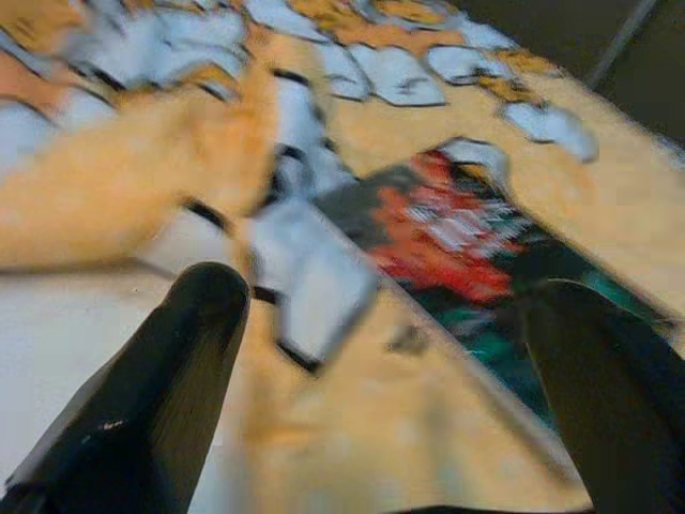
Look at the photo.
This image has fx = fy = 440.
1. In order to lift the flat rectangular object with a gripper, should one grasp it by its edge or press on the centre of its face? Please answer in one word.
Edge
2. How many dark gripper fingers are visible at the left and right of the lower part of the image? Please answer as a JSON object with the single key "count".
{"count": 2}
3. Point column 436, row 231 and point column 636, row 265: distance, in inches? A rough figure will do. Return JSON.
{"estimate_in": 6}
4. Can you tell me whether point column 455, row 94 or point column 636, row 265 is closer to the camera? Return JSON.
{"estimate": "point column 636, row 265"}
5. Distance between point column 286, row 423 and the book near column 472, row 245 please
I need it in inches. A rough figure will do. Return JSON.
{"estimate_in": 6}
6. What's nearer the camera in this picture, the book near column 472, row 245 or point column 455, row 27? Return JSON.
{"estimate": "book near column 472, row 245"}
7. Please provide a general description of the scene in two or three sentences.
The photograph shows a somewhat blurred close view of a surface covered with a yellow-orange and white pattern with dark, cartoon-like outlines. A flat rectangular object, resembling a book, lies on it and has a dark cover with red, white and green areas. Dark gripper fingers enter the view from the lower part of the image, and a darker area is visible in the upper right corner.
